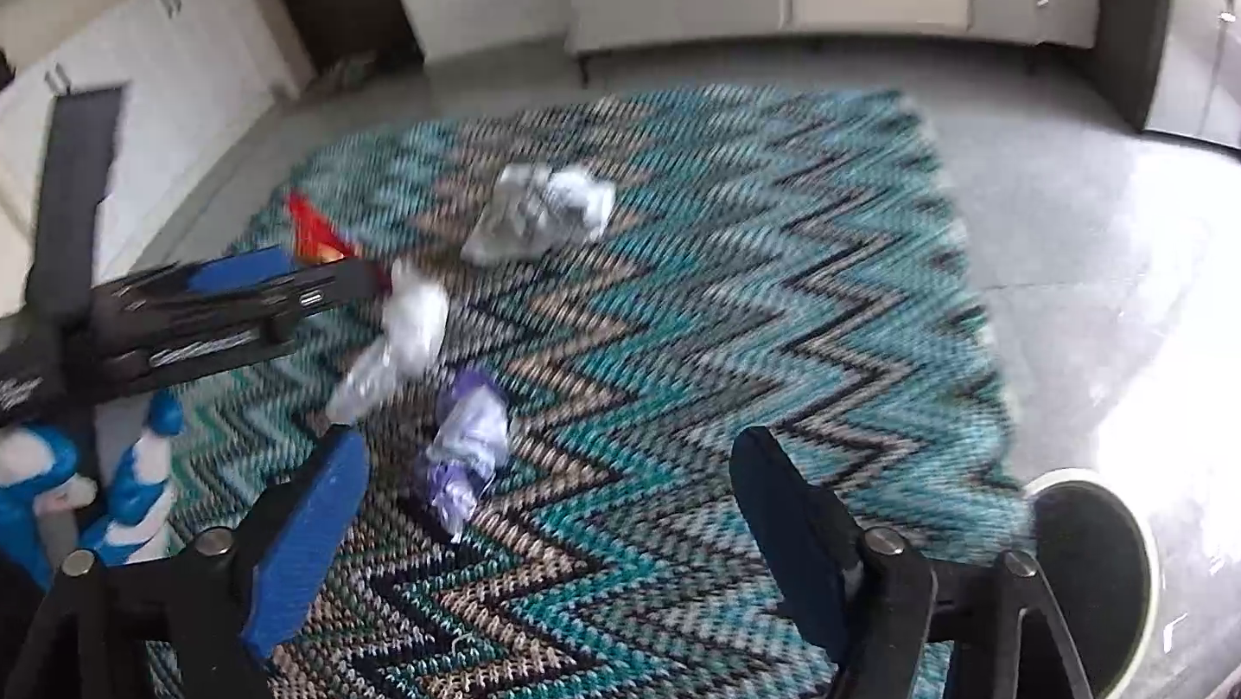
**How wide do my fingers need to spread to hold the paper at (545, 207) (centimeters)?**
~5.6 cm

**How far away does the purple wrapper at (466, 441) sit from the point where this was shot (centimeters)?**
~21.1 cm

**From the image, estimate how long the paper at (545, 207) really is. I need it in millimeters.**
~79 mm

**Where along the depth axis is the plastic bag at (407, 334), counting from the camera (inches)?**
~10.5 in

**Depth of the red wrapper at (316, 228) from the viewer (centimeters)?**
~31.5 cm

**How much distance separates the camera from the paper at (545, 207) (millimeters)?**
~290 mm

